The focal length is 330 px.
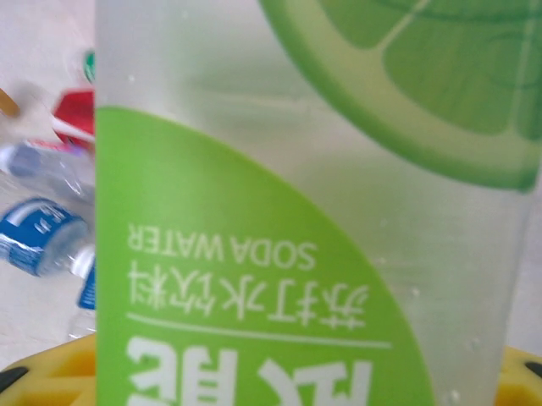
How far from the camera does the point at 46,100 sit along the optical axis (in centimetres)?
41.4

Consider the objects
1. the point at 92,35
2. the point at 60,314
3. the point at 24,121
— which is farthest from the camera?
the point at 92,35

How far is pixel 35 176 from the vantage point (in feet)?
1.068

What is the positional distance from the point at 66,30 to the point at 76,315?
15.65 inches

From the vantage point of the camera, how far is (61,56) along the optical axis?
0.444 meters

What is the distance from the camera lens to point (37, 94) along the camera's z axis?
0.419 m

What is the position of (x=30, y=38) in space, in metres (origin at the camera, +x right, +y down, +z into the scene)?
(-0.332, -0.232, 0.462)

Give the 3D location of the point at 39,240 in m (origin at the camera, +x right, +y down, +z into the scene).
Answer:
(-0.191, 0.031, 0.276)

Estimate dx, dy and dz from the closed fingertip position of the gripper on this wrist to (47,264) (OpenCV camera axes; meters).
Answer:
(-0.191, 0.017, 0.191)

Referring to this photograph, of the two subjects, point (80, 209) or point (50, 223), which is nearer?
point (50, 223)

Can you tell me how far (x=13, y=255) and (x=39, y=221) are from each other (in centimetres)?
3.4

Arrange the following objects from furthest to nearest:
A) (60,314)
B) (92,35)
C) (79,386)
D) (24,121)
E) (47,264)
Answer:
1. (92,35)
2. (24,121)
3. (60,314)
4. (47,264)
5. (79,386)

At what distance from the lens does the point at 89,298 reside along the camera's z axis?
0.247 metres

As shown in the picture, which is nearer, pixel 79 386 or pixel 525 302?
pixel 79 386

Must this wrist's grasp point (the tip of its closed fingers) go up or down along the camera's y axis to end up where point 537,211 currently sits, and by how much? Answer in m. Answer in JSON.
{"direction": "up", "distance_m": 0.028}

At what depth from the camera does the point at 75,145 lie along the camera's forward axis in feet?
1.077

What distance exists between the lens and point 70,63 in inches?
17.22

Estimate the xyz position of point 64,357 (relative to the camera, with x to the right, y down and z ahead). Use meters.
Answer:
(-0.040, 0.030, 0.065)

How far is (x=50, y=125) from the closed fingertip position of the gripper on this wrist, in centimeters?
42.2

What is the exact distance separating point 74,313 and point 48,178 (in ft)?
0.432

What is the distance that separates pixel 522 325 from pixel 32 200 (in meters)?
0.441

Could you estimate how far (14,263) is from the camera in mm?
281

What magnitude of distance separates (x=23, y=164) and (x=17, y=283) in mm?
117

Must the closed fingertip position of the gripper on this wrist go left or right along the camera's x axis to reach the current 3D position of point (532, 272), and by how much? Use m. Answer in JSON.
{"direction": "right", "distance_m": 0.235}

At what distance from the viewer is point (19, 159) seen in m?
0.326

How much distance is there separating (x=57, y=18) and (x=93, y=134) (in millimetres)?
289

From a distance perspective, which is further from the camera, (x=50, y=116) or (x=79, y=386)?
(x=50, y=116)
